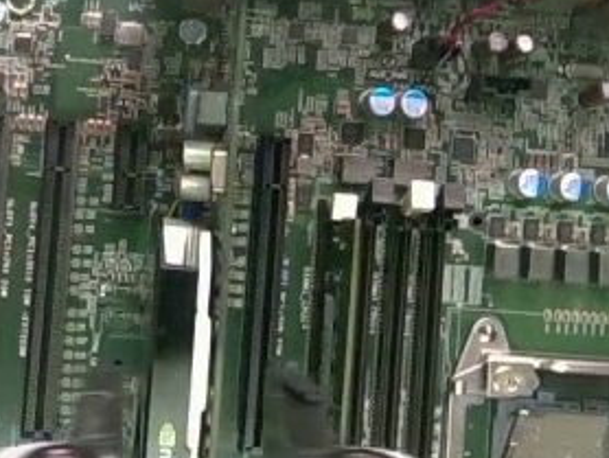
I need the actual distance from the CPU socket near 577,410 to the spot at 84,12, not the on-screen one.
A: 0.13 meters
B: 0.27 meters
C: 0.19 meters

C

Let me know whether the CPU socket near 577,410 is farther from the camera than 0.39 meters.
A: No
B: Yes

A

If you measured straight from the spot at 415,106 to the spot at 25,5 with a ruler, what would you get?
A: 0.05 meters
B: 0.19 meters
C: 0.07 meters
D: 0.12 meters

D

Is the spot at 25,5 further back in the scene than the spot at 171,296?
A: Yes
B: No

A

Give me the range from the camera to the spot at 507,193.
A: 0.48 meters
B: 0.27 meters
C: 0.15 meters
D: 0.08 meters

B

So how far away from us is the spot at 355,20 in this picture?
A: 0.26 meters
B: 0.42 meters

A

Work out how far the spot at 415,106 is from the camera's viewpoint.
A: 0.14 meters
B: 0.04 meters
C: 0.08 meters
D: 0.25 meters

D

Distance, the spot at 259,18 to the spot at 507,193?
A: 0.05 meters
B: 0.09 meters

B

